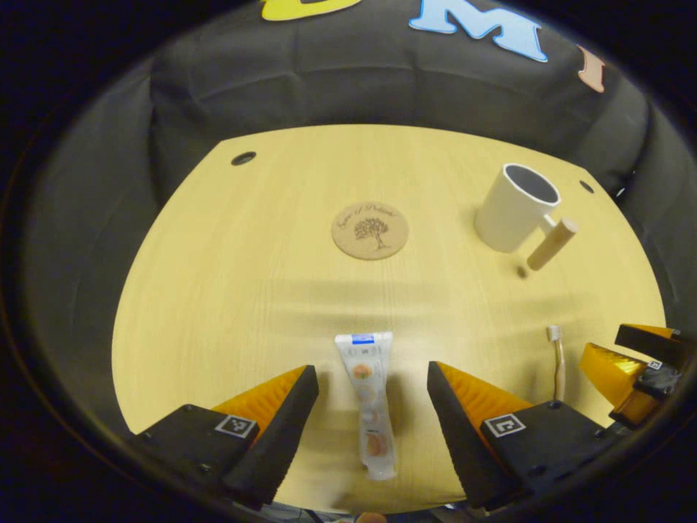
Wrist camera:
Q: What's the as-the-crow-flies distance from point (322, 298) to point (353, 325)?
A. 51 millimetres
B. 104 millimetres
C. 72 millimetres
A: A. 51 millimetres
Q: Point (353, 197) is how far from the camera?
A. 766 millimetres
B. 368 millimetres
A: B. 368 millimetres
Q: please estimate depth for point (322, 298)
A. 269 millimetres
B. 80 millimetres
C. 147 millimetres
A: A. 269 millimetres
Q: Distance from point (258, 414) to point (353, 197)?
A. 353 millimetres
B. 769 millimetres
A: A. 353 millimetres
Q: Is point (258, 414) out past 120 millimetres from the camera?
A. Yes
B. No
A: B. No
